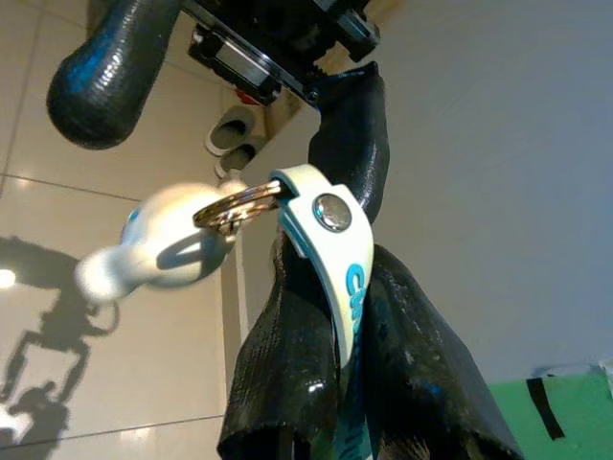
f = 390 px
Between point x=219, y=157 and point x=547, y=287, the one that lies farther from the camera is point x=219, y=157.
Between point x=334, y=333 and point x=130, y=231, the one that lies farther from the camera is point x=130, y=231.
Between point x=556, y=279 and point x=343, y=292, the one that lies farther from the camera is point x=556, y=279.
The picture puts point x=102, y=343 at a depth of 82 cm.
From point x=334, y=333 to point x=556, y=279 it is 47 cm.
